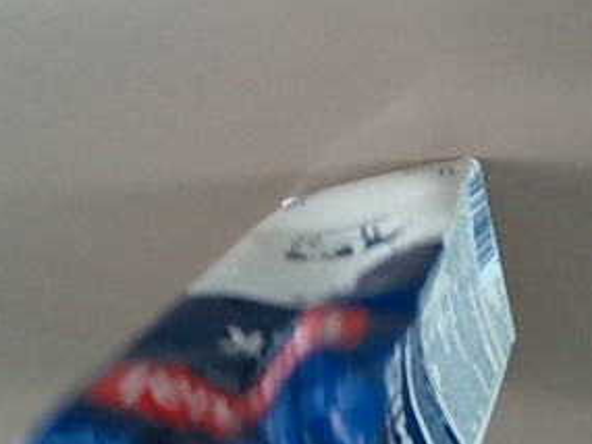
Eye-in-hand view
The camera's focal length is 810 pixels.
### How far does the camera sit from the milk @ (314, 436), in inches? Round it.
It's 5 in away.

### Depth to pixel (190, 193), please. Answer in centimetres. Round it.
It's 31 cm away.

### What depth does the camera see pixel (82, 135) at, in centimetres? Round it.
Its depth is about 31 cm.

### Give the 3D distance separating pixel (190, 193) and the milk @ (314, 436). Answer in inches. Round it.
Close to 7 in.

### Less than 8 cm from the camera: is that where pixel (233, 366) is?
no

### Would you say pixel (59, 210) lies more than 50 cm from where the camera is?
no

